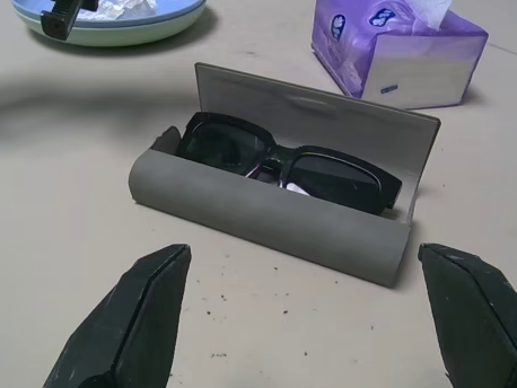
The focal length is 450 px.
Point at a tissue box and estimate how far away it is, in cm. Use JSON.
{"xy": [401, 70], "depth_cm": 33.0}
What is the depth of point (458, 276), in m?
0.10
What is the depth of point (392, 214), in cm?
25.5
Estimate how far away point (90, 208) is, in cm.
24.8
